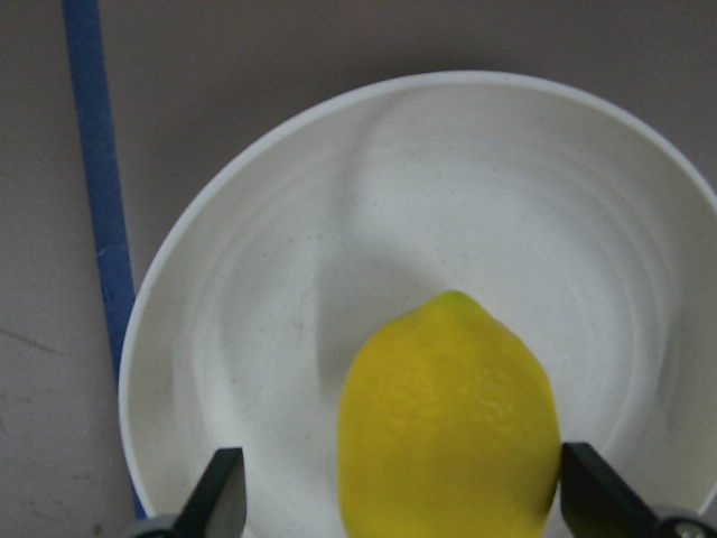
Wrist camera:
how much left or right till im lined up with the lemon
Report lengths in centimeters. -> right by 0.9 centimetres
In the eye-in-hand camera, how far vertically is the lemon from the gripper's approach line? Report lengths in centimeters. -> up by 2.7 centimetres
Guess how far the lemon is from the lens. Report lengths in centimeters. -> 12.3 centimetres
